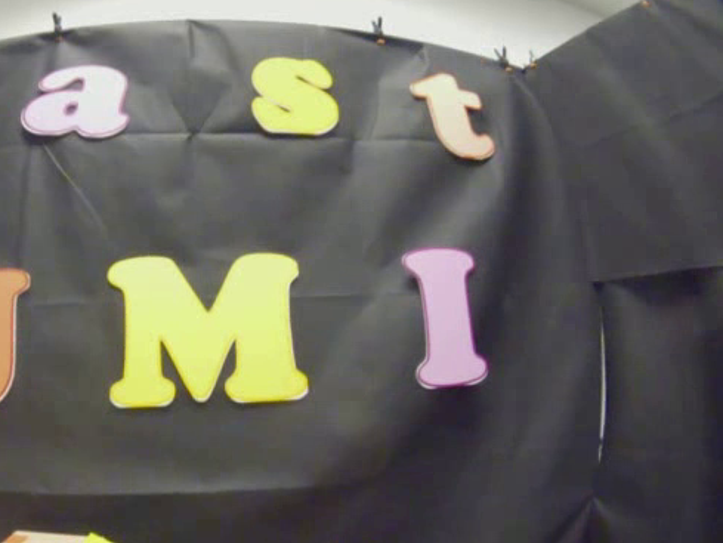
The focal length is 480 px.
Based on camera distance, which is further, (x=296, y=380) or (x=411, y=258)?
(x=411, y=258)

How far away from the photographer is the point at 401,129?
1.062 metres

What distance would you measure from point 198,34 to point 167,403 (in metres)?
0.993

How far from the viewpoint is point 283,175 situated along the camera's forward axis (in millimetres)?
944

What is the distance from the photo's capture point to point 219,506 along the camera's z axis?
711mm

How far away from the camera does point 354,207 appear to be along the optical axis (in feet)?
3.180

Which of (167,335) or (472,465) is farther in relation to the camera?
(472,465)

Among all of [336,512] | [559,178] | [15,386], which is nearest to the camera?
[15,386]

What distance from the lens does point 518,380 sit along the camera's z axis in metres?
0.977

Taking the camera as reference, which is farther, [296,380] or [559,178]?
[559,178]

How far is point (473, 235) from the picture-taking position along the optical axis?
3.342ft

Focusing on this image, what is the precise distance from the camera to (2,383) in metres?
0.643

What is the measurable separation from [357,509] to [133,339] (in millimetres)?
562

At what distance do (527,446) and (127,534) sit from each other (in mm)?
848

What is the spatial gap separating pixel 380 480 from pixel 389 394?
190 mm

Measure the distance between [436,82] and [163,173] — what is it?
74.5 centimetres

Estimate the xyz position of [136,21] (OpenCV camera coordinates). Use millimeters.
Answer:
(-467, -780, 970)

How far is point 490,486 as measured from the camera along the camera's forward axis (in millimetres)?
900

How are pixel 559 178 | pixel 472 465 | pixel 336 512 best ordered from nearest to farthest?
1. pixel 336 512
2. pixel 472 465
3. pixel 559 178

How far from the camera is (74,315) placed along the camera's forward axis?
73.2 cm

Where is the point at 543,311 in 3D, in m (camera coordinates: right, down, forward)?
(0.424, 0.076, 1.031)

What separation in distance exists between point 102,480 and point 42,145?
0.788 meters

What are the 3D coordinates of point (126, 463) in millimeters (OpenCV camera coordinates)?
(-393, 378, 680)
